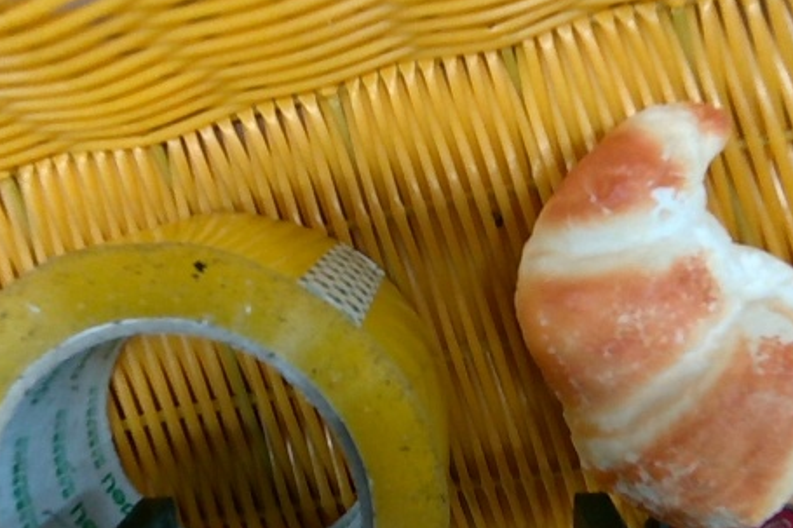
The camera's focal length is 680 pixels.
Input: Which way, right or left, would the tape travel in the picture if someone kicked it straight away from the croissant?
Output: left
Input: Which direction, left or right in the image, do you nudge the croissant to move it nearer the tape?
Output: left
